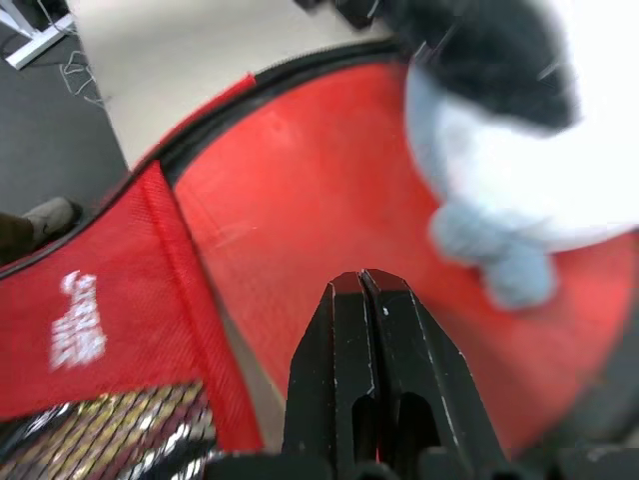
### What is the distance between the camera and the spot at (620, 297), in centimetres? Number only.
11.4

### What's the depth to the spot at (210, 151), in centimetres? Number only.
15.8

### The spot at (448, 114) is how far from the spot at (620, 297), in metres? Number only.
0.073

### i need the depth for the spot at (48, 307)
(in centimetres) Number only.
13.4

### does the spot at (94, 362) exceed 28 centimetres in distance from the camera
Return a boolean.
false

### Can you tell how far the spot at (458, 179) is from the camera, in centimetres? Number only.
11.6

